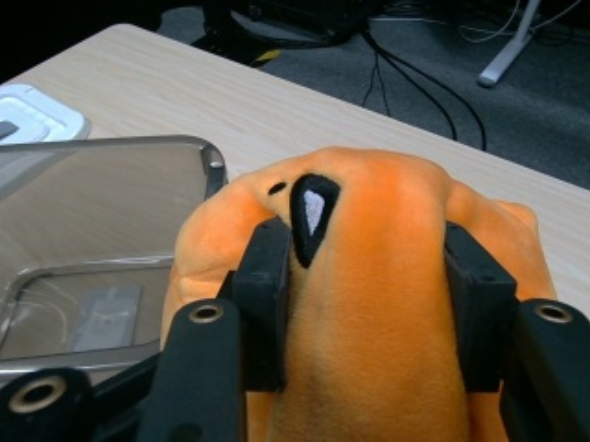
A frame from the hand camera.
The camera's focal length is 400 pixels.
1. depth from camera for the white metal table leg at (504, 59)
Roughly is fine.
65 inches
